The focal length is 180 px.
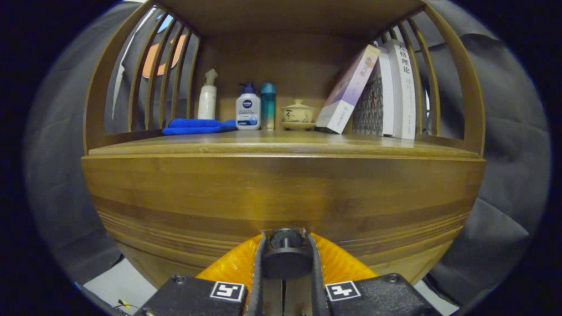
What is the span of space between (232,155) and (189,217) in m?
0.08

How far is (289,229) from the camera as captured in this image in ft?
0.45

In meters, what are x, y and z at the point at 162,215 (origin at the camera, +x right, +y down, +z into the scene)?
(-0.121, 0.064, 0.141)

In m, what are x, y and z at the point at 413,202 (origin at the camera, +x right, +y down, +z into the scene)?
(0.132, 0.049, 0.136)

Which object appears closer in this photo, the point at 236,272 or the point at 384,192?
the point at 236,272

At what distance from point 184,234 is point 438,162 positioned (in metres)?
0.28

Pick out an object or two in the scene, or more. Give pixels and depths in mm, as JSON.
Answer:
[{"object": "drawer", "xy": [284, 197], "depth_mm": 136}, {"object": "counter", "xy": [284, 144], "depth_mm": 138}, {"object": "small lidded tea bowl", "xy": [297, 114], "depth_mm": 389}, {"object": "white pump bottle", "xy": [248, 108], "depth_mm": 423}, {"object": "pale box", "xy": [348, 89], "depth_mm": 289}, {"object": "white spray bottle", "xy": [207, 97], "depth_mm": 411}]

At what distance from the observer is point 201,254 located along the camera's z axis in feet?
0.48

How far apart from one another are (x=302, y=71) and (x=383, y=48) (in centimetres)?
24.1

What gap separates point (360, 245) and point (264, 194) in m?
0.11

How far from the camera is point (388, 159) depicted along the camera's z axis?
0.13 meters

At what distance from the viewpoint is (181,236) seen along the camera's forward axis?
14.4 centimetres

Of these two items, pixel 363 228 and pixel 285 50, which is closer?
pixel 363 228

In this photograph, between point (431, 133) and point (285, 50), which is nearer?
point (431, 133)

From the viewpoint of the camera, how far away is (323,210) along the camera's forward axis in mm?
138

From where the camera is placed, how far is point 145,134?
0.883ft

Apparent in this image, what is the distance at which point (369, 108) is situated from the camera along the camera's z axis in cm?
37.1

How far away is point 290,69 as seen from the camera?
1.454 feet
